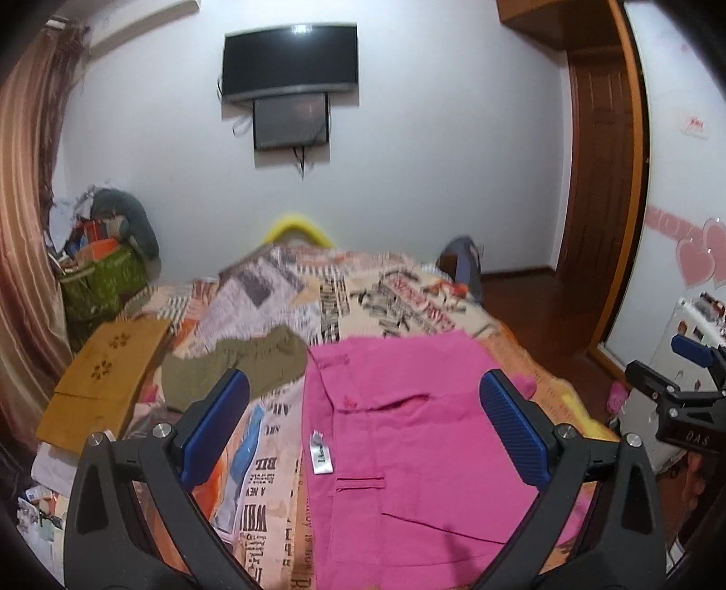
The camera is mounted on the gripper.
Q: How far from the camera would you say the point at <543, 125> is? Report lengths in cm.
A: 152.8
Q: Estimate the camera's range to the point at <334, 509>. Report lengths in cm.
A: 19.4
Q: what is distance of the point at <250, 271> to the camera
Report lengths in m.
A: 0.766
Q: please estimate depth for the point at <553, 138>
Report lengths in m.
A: 1.589
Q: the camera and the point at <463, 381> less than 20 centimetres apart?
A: no
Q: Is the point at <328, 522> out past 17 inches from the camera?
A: no
